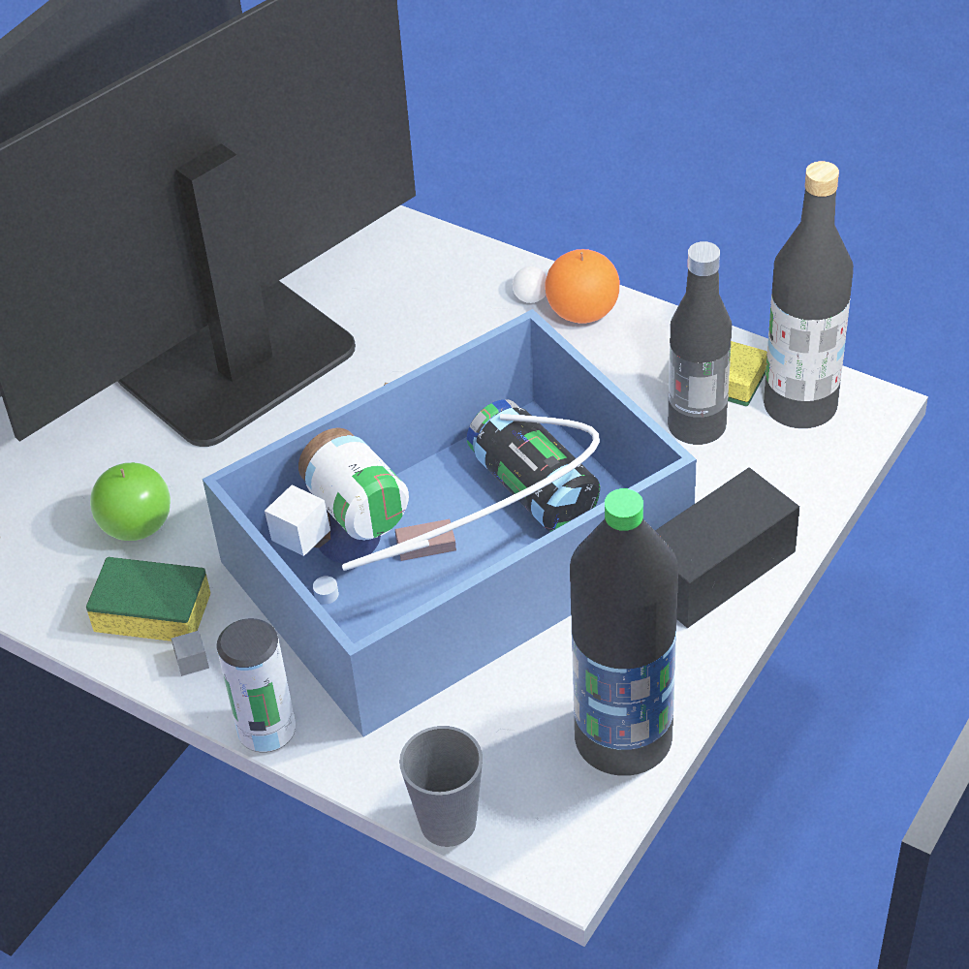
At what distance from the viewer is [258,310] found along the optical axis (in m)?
2.07

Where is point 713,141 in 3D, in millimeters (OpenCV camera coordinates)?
(416, -622, 3620)

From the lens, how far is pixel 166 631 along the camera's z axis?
1873mm

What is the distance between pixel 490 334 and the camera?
1974mm

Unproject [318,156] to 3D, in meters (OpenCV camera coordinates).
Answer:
(-0.171, -0.337, 2.052)

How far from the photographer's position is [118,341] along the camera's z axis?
1.99 m

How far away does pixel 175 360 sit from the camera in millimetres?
2132

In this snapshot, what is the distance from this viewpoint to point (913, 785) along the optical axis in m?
2.67

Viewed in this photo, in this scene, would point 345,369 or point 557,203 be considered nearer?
point 345,369

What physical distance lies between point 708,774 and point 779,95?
1.52 metres

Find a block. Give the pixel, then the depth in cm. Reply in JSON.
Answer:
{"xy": [435, 544], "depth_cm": 192.7}

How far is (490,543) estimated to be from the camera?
6.381 feet

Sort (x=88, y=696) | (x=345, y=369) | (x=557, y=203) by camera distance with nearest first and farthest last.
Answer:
(x=345, y=369) → (x=88, y=696) → (x=557, y=203)

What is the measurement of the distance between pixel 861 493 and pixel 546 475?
31.9 centimetres

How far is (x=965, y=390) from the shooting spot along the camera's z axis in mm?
3163

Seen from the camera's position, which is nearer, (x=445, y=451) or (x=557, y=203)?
(x=445, y=451)

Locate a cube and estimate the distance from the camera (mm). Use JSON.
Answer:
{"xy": [297, 520], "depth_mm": 1816}

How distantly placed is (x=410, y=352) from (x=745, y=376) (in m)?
0.36

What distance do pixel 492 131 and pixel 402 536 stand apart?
1.88 m
